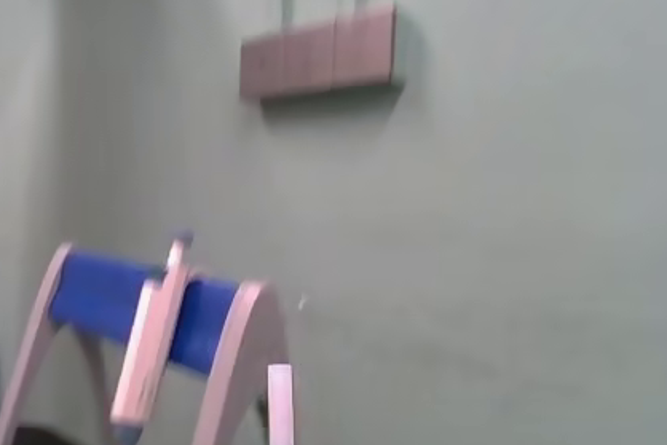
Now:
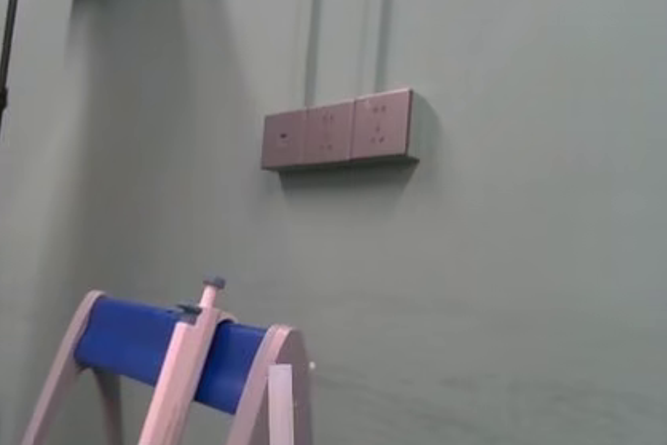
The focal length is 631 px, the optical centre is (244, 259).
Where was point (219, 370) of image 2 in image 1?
[191, 330]
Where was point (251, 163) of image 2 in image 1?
[229, 93]
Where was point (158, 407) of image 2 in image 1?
[130, 374]
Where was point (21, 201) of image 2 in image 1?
[0, 141]
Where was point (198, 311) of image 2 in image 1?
[165, 272]
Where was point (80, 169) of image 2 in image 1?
[56, 105]
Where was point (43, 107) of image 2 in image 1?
[13, 39]
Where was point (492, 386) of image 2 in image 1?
[483, 320]
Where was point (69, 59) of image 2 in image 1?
out of view
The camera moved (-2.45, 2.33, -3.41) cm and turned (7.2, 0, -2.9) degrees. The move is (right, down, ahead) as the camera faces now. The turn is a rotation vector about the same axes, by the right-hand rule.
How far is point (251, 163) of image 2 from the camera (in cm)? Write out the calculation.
In image 1: (229, 93)
Lens distortion: small
Corrected for the turn = (229, 93) rotated by (-7.2, 0, 2.9) degrees = (236, 175)
Disparity in x = 236 - 251 = -15 px
Pixels from centre = 236 - 244 = -8 px
Depth = (focal length × move right - pixels from centre × move ahead) / disparity = (631 × (-2.45) - (-8) × (-3.41)) / (-15) = (-1545.95 - 27.28) / (-15) = -1573.23 / (-15) = 104.9 cm
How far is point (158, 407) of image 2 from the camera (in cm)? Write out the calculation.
In image 1: (130, 374)
Lens distortion: small
Corrected for the turn = (130, 374) rotated by (-7.2, 0, 2.9) degrees = (119, 452)
Disparity in y = 452 - 407 = 45 px
Pixels from centre = 452 - 259 = 193 px
Depth = (focal length × move down - pixels from centre × move ahead) / disparity = (631 × 2.33 - 193 × (-3.41)) / 45 = (1470.23 - (-658.13)) / 45 = 2128.36 / 45 = 47.3 cm
